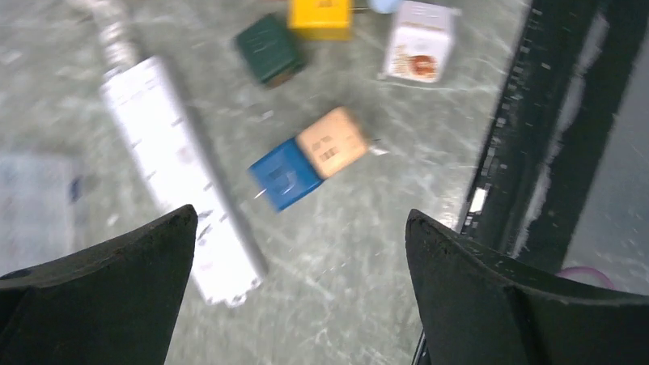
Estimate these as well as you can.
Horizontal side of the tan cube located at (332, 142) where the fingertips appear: left
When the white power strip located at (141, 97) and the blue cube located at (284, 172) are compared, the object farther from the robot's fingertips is the white power strip.
